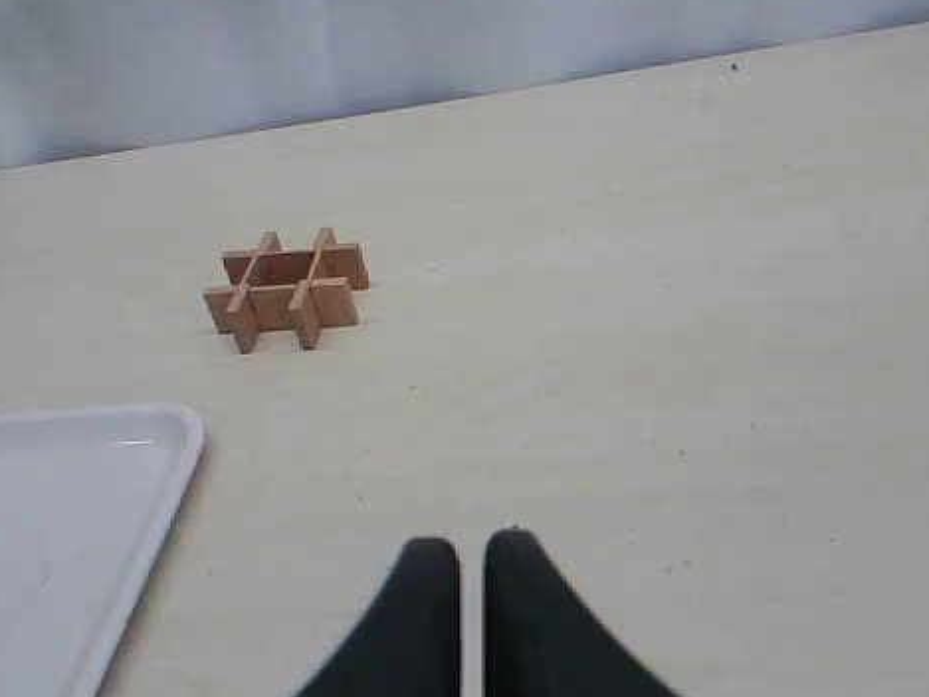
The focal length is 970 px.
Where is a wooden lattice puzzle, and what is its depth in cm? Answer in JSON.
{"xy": [300, 290], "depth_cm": 47.0}
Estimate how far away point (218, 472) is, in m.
0.415
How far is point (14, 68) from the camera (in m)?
0.689
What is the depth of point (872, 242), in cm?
45.8
